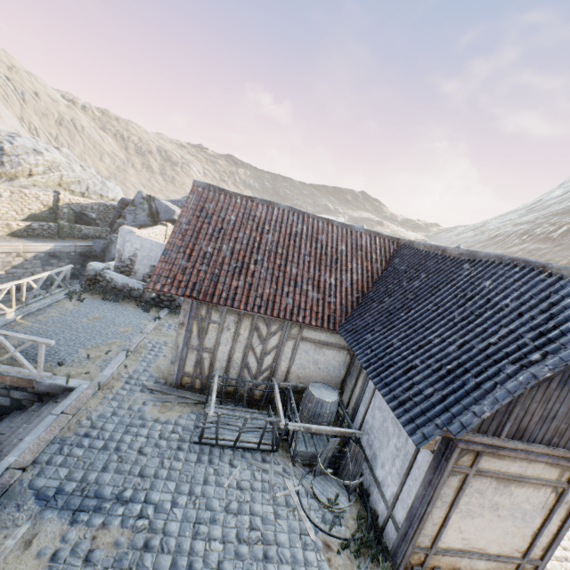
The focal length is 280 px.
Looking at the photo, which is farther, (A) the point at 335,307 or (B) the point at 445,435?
(A) the point at 335,307

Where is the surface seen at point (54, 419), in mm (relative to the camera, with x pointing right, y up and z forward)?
(-5115, -2998, 6332)

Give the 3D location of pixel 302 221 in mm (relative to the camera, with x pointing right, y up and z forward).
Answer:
(617, 2262, 10125)

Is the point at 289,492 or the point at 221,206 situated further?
the point at 221,206

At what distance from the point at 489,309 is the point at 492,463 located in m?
2.64

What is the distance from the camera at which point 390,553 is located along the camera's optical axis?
5363 mm

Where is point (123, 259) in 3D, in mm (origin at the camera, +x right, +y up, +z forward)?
(-7927, 1245, 13977)

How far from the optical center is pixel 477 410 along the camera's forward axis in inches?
157

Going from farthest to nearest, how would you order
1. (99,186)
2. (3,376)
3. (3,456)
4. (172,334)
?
(99,186)
(172,334)
(3,376)
(3,456)

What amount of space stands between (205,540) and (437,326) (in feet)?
19.2

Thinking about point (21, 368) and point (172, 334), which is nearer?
point (21, 368)

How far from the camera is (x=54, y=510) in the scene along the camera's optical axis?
4.76m

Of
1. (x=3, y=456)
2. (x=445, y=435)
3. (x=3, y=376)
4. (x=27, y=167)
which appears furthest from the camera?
(x=27, y=167)

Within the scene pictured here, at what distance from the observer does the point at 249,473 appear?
6.42 m

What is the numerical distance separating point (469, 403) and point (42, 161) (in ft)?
114

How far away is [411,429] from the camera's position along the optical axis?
4.37 meters

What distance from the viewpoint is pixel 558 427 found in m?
4.75

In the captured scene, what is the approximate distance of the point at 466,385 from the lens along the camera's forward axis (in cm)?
448

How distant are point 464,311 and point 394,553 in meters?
4.74

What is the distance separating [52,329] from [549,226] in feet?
357

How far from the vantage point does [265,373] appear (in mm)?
8562

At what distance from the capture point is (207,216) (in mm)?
9094

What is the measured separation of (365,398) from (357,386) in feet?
1.95
